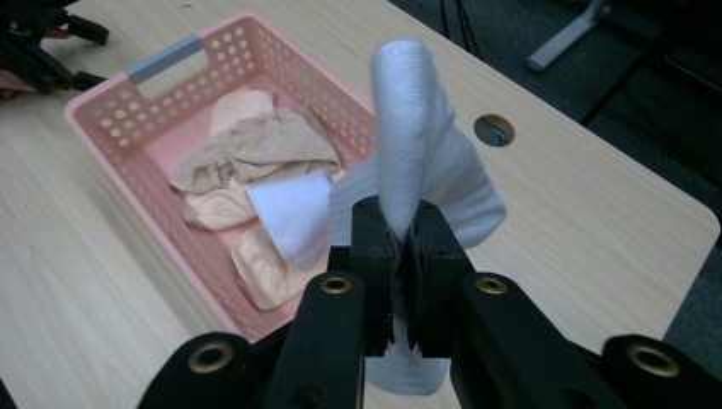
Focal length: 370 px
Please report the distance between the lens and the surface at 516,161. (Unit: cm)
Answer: Roughly 42.4 cm.
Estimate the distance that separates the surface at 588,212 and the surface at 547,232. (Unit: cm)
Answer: Roughly 5.7 cm.
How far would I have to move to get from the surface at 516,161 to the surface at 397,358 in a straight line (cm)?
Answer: Roughly 36.5 cm.
